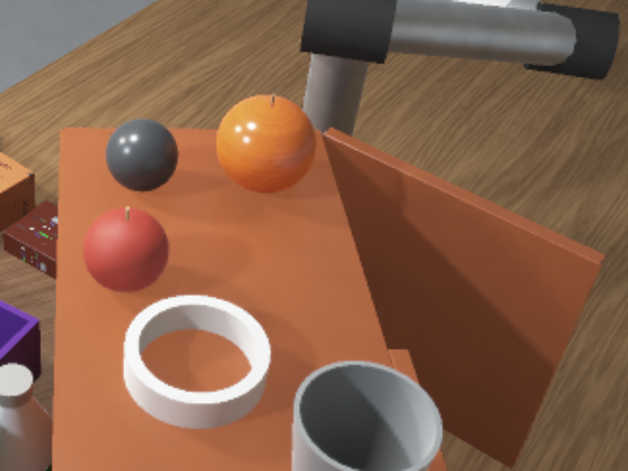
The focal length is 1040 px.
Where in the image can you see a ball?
(142, 155)

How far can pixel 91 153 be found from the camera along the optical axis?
2.731ft

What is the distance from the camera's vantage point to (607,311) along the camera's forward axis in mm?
1171

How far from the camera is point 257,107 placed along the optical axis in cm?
79.0

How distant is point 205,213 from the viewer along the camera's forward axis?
79.6cm

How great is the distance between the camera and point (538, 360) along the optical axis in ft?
2.951

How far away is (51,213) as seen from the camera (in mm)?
1112
